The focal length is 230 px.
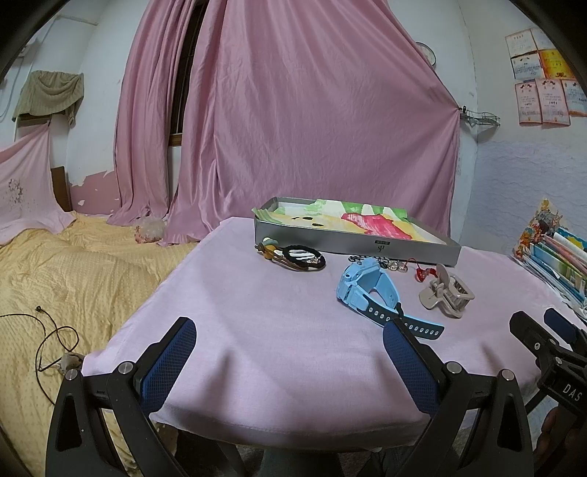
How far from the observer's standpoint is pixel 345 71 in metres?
0.880

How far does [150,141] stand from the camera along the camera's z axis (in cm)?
109.7

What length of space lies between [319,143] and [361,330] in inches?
41.77

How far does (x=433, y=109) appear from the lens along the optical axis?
895 millimetres

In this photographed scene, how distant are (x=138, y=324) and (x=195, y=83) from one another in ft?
4.111

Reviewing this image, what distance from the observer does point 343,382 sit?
0.130 meters

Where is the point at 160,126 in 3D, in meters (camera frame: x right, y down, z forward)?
(-0.799, -0.795, 1.047)

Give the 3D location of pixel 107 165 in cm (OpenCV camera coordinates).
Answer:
(-146.5, -72.3, 125.2)

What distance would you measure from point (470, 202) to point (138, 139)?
7.603ft

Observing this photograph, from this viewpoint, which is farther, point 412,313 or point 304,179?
point 304,179

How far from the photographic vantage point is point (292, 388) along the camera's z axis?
0.410ft

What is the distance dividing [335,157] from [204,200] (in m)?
0.673

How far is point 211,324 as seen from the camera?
17.0 cm

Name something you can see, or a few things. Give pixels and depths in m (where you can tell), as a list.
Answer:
- light blue watch (369, 290)
- dark cable (74, 336)
- grey shallow box (352, 242): 0.306 m
- red string trinket (421, 272)
- yellow cover (73, 264)

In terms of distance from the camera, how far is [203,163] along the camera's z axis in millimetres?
983

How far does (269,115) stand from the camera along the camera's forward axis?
3.185ft

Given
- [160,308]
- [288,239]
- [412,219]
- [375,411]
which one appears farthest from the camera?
[412,219]

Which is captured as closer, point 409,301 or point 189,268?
point 409,301
